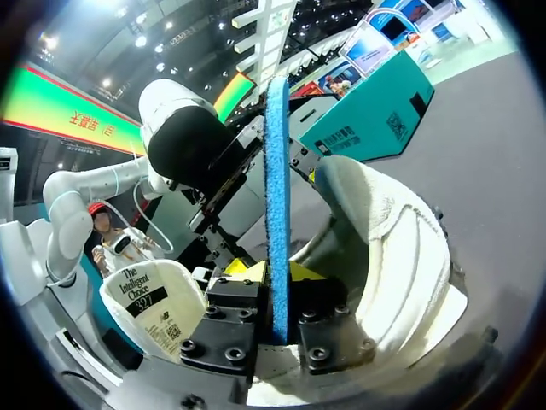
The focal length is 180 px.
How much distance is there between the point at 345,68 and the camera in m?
6.021

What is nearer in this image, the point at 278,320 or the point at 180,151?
the point at 278,320

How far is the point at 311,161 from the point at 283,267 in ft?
0.304

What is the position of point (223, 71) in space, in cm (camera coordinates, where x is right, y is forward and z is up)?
(-208.8, 555.2, 484.6)

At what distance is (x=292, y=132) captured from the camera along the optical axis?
99.60 inches

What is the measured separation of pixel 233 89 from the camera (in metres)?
6.101

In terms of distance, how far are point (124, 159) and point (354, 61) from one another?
9421 mm

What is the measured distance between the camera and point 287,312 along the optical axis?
6.8cm

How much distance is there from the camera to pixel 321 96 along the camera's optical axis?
2.569 m

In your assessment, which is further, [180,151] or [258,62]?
[258,62]

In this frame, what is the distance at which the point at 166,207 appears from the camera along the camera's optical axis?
91.96 inches

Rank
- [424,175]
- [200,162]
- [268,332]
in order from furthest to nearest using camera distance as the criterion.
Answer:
[424,175], [200,162], [268,332]

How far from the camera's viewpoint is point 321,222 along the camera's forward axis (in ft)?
1.101

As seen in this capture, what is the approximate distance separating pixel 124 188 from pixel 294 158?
56.2 centimetres

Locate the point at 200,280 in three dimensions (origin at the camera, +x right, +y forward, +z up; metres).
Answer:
(-0.726, 1.466, -0.789)

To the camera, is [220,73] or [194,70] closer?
[194,70]

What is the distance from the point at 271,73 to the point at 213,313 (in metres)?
8.436

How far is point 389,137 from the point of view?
0.263 metres

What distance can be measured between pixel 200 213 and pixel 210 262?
8.374ft

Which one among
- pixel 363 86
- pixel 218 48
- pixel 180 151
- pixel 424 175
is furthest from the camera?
pixel 218 48

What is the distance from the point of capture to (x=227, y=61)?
5269 millimetres

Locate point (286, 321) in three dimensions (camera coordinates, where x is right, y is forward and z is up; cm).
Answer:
(0.4, 6.8, -5.6)

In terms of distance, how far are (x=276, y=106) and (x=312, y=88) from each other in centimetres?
811.4
